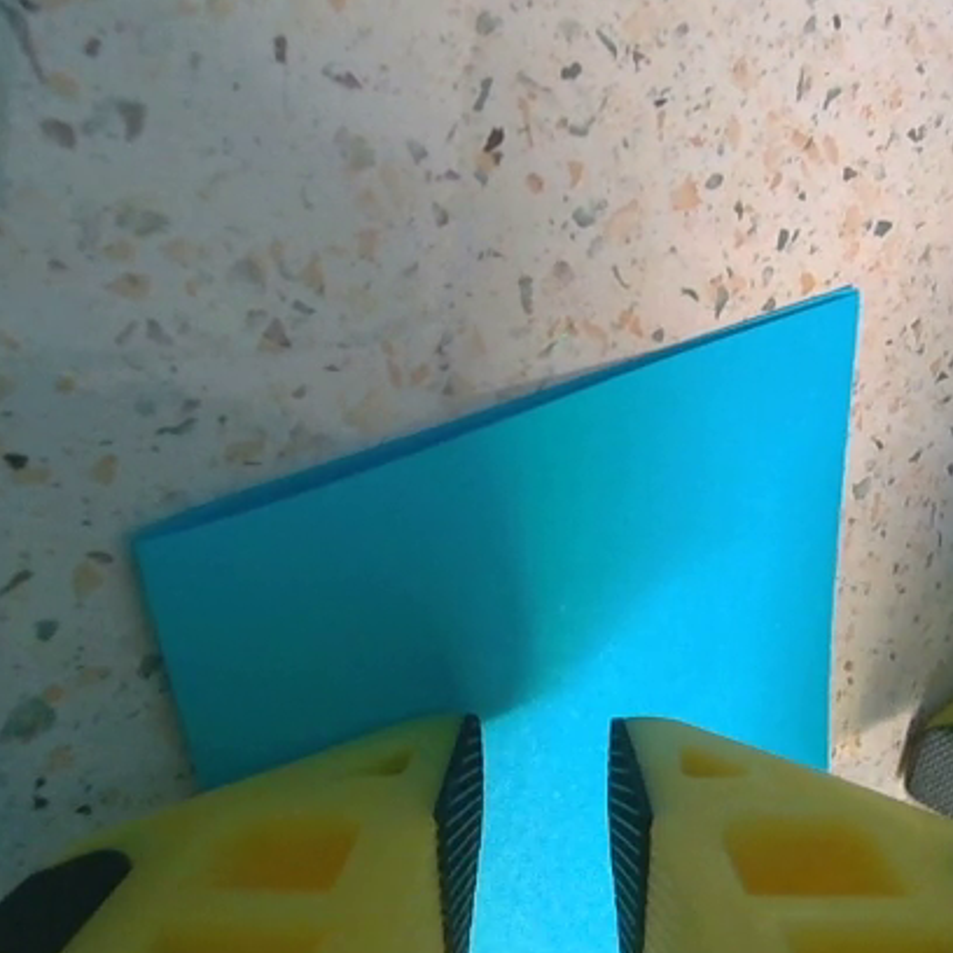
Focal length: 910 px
### What would it take, sideways and vertically, for the arm to point at the paper at (559, 522), in millimeters?
right 1, up 19

### I want to know how far the paper at (559, 522) is from the camera. Answer in millimeters. Number only.
97

